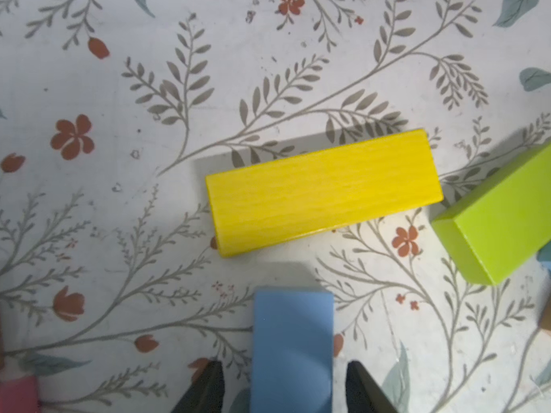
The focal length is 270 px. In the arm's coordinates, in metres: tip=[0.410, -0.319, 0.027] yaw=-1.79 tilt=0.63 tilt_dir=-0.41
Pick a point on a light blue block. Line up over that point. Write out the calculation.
Light blue block: at (292, 376)
Where the gripper would land: (282, 373)
Offset right in the image: about 0.003 m
Offset up in the image: about 0.000 m
Image right, in the arm's axes = (cos(yaw), sin(yaw)) = (cos(-1.79), sin(-1.79)) = (-0.217, -0.976)
Image up, in the arm's axes = (-sin(yaw), cos(yaw)) = (0.976, -0.217)
Move = offset right * image right + offset up * image up = 0.003 * (-0.217, -0.976) + 0.000 * (0.976, -0.217) = (-0.001, -0.003) m
Goal = tip + move = (0.410, -0.319) + (-0.001, -0.003) = (0.409, -0.322) m
Distance to move = sqrt((-0.001)^2 + (-0.003)^2) = 0.003 m
Lined up before moving (within 0.02 m)? 0.003 < 0.02, so yes
